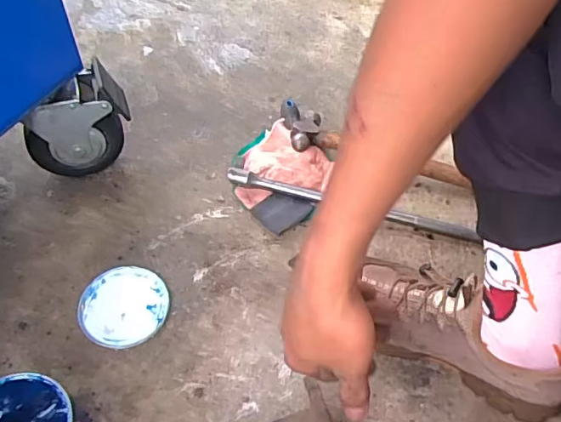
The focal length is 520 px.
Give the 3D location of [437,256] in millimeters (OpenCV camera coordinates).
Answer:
(205, 60, 679)

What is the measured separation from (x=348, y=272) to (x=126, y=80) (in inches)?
25.48

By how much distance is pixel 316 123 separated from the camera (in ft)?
2.534

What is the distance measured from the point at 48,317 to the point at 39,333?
2.0 cm

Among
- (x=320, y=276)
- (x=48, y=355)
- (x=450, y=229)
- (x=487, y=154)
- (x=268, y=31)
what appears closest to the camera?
(x=320, y=276)

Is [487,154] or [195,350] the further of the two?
[195,350]

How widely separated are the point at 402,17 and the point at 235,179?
46.8 cm

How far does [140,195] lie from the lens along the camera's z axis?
719 mm

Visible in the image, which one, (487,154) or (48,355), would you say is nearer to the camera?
(487,154)

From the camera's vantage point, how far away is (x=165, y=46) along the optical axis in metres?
0.921

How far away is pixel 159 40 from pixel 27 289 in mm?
511

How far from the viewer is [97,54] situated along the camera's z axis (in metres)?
0.899

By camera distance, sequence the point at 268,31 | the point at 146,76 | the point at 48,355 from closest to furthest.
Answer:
the point at 48,355 → the point at 146,76 → the point at 268,31

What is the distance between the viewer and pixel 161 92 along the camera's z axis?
84.5 cm

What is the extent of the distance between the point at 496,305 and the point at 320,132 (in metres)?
0.352

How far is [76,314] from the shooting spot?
60.4cm

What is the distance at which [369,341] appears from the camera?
0.366 metres

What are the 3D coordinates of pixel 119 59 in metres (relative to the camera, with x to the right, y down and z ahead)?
(-0.275, -0.258, 0.887)

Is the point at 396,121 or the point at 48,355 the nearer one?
the point at 396,121

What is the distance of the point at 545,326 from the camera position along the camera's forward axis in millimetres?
471

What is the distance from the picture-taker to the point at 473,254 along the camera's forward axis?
2.235ft

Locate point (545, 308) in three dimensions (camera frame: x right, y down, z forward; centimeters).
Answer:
(23.6, 8.7, 46.3)

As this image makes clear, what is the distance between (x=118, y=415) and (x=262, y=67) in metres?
0.600
